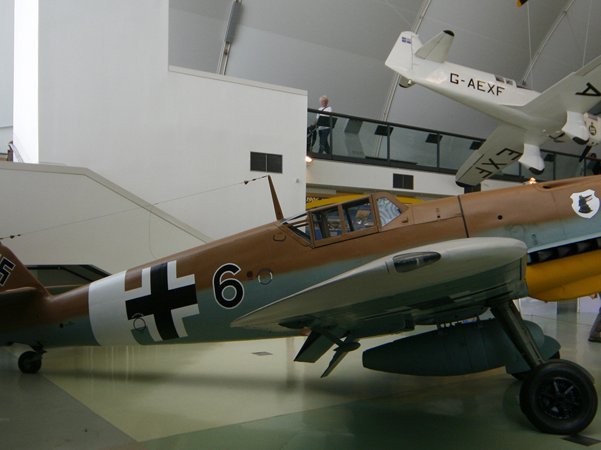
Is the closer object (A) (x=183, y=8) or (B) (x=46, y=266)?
(B) (x=46, y=266)

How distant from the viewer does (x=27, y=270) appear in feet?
20.2

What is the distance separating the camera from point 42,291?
619cm

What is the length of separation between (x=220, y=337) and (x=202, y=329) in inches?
8.0

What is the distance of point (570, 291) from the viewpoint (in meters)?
4.36

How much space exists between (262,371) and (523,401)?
334 cm

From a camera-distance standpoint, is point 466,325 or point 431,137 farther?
point 431,137

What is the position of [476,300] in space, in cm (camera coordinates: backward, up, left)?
(-416, -67, -155)

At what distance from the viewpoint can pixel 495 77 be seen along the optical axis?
11.1 m

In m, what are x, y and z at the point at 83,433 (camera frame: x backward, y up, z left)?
(-4.07, -1.74, 1.80)

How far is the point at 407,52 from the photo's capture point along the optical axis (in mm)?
10924

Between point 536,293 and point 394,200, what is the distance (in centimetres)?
156

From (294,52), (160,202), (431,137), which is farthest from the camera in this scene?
(294,52)

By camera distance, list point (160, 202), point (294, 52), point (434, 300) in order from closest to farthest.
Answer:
point (434, 300) → point (160, 202) → point (294, 52)

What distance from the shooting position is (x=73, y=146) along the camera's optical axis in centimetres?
912

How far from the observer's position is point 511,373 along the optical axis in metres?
4.78

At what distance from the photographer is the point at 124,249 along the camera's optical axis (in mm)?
8215

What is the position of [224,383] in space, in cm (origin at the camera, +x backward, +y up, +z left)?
(-566, -187, 88)

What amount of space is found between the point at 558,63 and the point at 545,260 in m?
19.2

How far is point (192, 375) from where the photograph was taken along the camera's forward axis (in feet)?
20.1

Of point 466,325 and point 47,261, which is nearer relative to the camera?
point 466,325

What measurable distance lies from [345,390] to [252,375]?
134 cm

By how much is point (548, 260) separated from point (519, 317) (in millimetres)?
658
